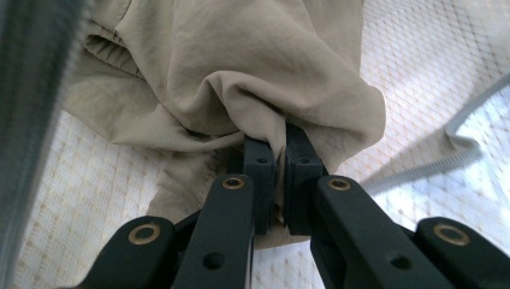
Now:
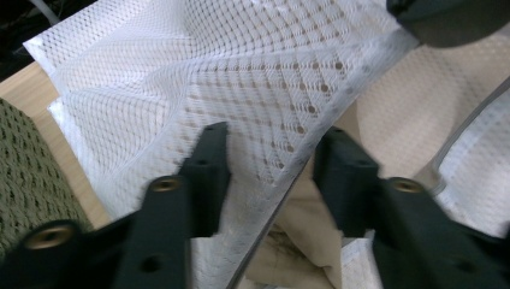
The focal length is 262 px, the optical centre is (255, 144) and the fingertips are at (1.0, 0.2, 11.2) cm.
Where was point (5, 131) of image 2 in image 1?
out of view
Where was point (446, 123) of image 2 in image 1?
[465, 87]
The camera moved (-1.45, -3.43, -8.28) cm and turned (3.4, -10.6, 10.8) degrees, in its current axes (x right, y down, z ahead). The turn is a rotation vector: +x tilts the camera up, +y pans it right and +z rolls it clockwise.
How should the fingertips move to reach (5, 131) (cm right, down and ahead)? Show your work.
Match in image 1: out of view, so can't triangulate
Depth ≈ 21.3 cm
Right of the camera ≈ -20.5 cm
Down from the camera ≈ -1.1 cm
Offset = (right, down, depth) − fingertips = (-20.5, -1.1, 21.3) − (1.0, 0.2, 11.2) = (-21.5, -1.3, 10.1) cm
Between the fingers? no
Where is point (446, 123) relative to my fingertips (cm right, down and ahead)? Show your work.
Match in image 1: (465, 87)
Lens distortion: small
With the camera's turn undone = (465, 87) rotated by (-3.4, 10.6, -10.8) degrees = (538, 44)
Shift in x = 538 − 446 = 92 px
Pixels from centre = 538 − 255 = 283 px
Depth = (focal length × move right − pixels from centre × move ahead) ÷ shift = (262 × (-1.45) − 283 × (-8.28)) ÷ 92 = (-379.9 − (-2343.24)) ÷ 92 = 1963.34 ÷ 92 = 21.3 cm
Right of the camera ≈ 15.8 cm
Down from the camera ≈ -1.8 cm
Offset = (right, down, depth) − fingertips = (15.8, -1.8, 21.3) − (1.0, 0.2, 11.2) = (14.8, -2.0, 10.1) cm
Between the fingers? no
